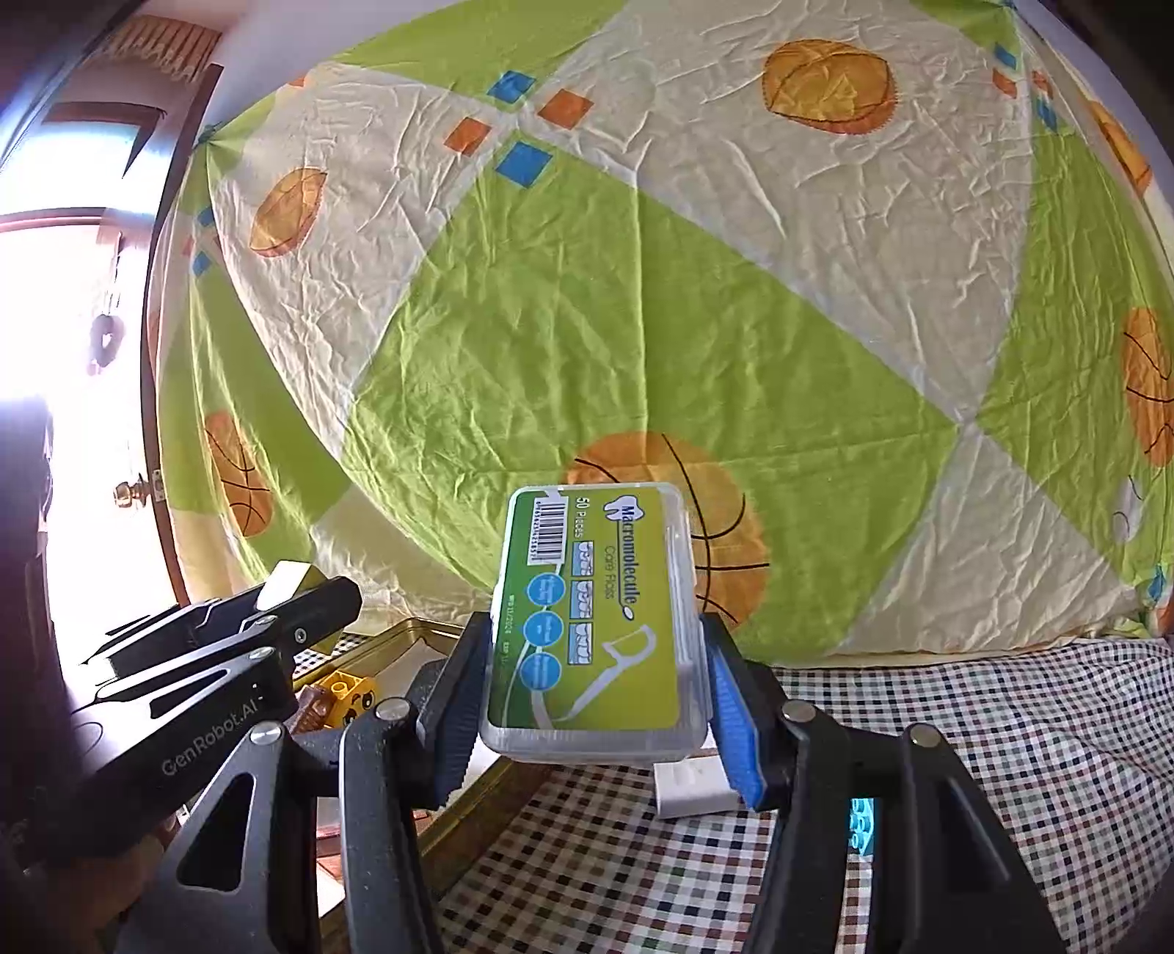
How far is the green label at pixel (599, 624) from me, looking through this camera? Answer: 10.2 centimeters
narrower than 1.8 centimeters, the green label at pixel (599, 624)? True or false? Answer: false
